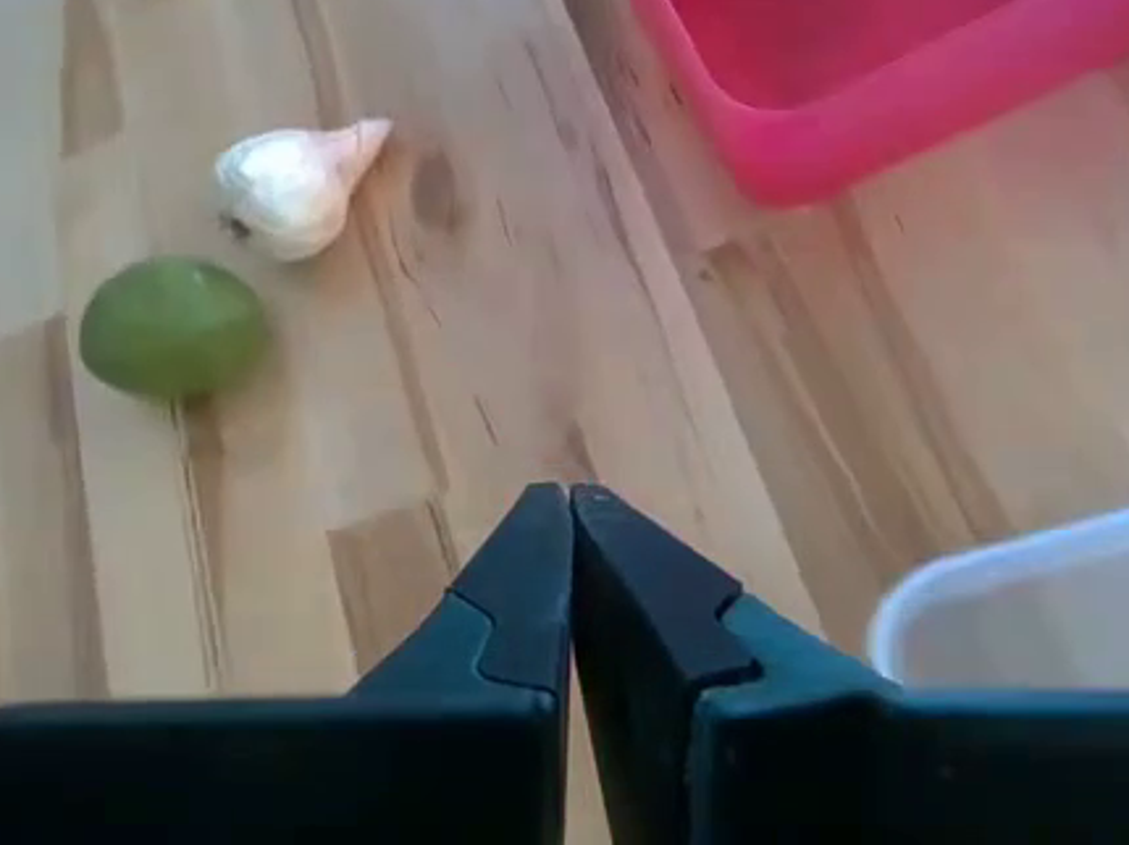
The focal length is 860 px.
Q1. What does the green fruit measure across? Report lengths in centimetres. Use a full sentence.
A1. The estimated width of the green fruit is 5.5 cm.

